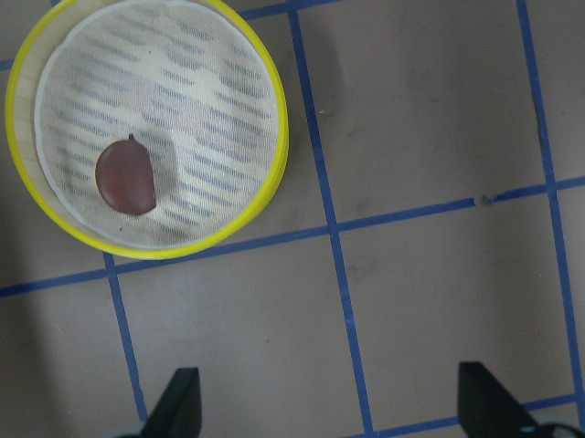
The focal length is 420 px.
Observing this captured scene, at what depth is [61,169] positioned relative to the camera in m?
0.36

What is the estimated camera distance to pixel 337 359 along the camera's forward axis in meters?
0.47

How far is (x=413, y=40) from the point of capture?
1.445ft

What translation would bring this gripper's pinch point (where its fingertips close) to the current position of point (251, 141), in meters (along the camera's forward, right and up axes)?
(0.203, -0.050, 0.124)

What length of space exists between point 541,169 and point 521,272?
113mm

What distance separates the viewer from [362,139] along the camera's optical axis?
448 millimetres

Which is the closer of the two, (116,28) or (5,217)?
(116,28)

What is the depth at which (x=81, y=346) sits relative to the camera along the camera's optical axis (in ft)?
1.52

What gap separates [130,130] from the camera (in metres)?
0.36

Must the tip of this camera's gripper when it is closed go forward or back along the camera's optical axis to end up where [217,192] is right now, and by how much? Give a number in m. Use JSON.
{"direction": "forward", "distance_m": 0.209}

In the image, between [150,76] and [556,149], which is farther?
[556,149]

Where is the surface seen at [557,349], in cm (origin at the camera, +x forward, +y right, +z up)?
(46.5, 28.7, -14.7)

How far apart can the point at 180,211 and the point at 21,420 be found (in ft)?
1.07

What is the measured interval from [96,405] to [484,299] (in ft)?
1.46

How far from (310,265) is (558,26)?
36.3cm

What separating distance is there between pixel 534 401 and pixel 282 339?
290mm

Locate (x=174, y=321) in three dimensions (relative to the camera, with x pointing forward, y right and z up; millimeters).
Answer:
(462, -136, -116)

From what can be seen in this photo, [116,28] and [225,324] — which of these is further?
[225,324]

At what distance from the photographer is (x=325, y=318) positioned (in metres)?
0.46

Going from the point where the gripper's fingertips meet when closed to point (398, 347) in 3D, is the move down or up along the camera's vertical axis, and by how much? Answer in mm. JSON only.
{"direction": "down", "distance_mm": 84}

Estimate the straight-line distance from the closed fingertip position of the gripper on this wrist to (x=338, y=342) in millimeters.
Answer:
316

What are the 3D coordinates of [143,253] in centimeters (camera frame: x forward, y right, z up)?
(33.4, -12.3, -2.9)

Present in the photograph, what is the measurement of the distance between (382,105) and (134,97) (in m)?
0.24

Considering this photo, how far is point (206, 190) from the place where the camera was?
1.209 feet

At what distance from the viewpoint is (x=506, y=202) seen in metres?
0.45
